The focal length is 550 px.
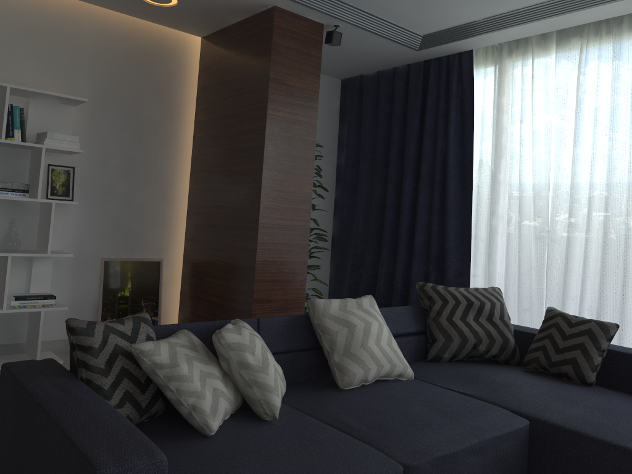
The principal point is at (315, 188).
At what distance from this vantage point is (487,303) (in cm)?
330

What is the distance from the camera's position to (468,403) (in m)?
2.43

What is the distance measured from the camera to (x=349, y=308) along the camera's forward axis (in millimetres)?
2726

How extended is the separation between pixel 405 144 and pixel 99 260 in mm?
2712

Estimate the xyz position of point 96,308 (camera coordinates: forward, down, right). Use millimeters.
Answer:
(4125, 912, -1660)

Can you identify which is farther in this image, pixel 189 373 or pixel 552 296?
pixel 552 296

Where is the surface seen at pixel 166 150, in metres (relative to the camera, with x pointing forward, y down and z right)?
(4.50, -0.31, -1.23)

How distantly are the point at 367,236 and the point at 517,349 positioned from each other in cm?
210

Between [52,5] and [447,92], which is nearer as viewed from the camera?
[52,5]

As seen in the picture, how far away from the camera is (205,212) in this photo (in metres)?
4.25

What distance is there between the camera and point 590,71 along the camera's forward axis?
12.5 ft

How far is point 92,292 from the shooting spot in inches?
162

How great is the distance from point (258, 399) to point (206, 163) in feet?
8.41

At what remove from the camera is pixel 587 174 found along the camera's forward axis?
377 centimetres

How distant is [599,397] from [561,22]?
2.45 metres

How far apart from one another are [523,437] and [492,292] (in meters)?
1.23

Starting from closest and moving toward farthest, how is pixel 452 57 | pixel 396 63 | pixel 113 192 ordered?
pixel 113 192 → pixel 452 57 → pixel 396 63

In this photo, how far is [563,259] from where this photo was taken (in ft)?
12.6

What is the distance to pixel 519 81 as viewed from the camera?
13.8 feet

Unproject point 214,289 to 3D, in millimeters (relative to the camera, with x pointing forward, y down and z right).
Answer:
(4039, 747, -752)

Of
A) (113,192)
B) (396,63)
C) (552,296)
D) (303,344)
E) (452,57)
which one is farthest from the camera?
(396,63)

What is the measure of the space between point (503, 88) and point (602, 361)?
85.9 inches

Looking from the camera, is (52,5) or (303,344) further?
(52,5)
